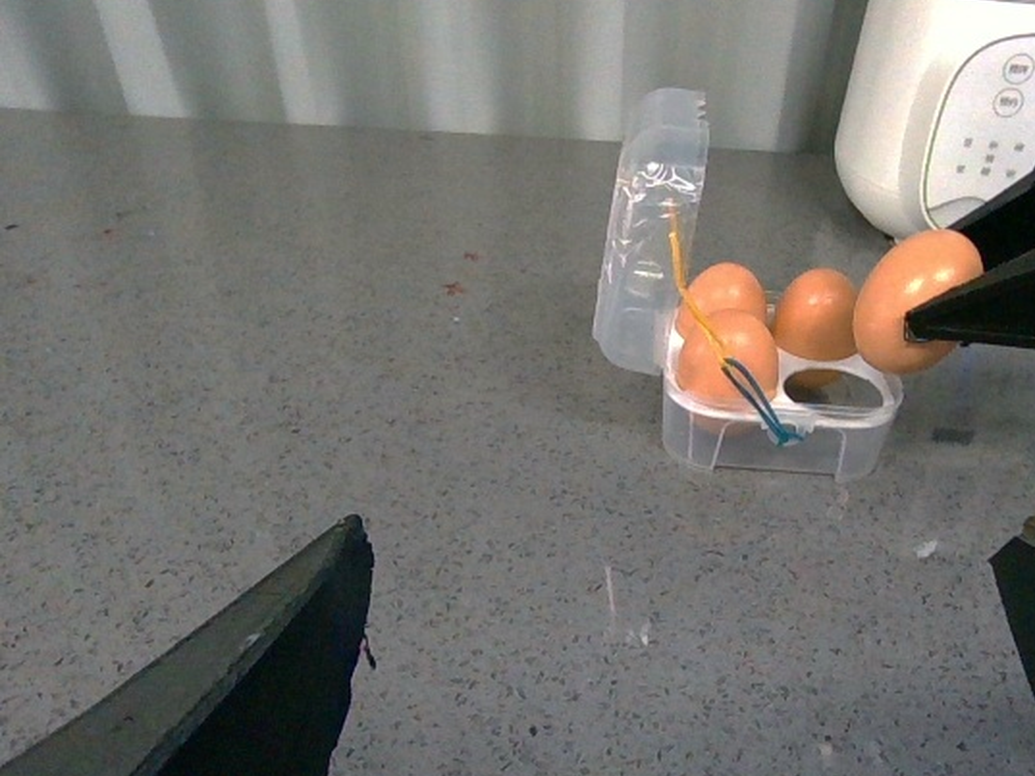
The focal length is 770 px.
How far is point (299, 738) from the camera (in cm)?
8.1
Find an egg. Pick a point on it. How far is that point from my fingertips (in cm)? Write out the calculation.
Where the fingertips would meet: pixel (682, 545), depth ≈ 10.2 cm
Egg: pixel (931, 264), depth ≈ 26.9 cm
Ahead = object depth - fingertip depth = 26.9 - 10.2 = 16.7 cm
Right of the fingertips ≈ 10.2 cm
Down from the fingertips ≈ -6.3 cm
Distance = sqrt(ahead^2 + right^2 + down^2) = sqrt(16.7^2 + 10.2^2 + (-6.3)^2) = 20.6 cm
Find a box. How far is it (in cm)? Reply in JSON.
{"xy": [841, 428], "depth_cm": 31.0}
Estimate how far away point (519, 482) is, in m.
0.32
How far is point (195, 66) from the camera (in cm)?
72.0
